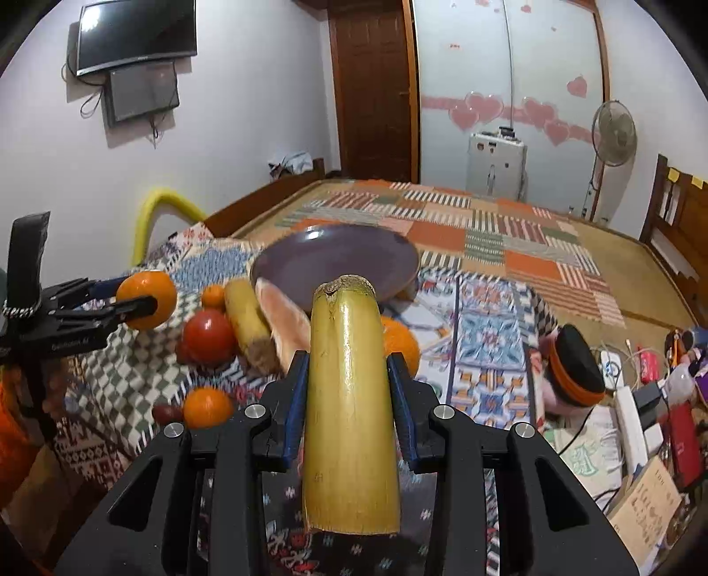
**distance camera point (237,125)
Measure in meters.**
1.466 meters from the camera.

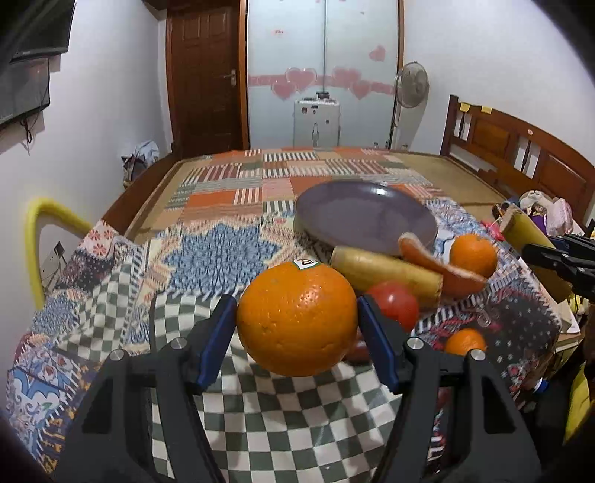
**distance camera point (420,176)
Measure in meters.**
1.011 meters from the camera.

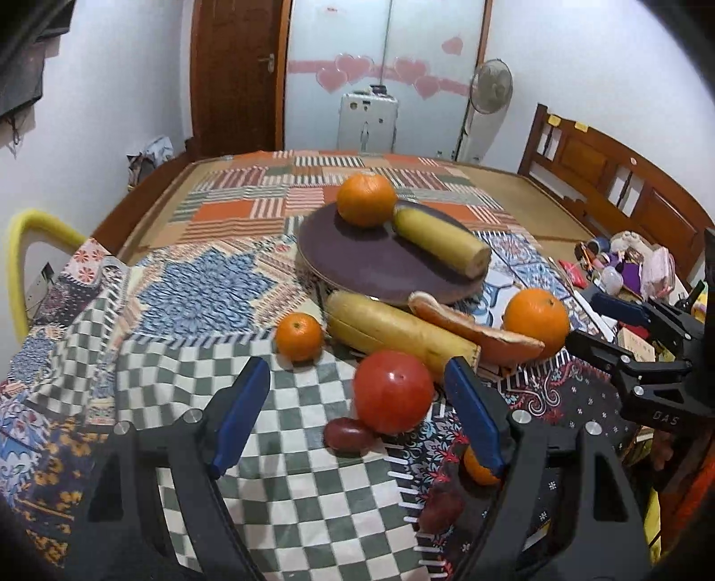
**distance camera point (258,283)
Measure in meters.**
0.243 meters from the camera.

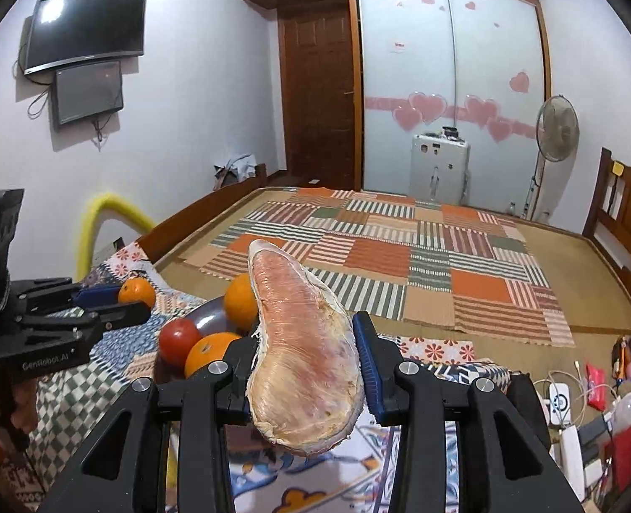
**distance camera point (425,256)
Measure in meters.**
0.736 meters from the camera.

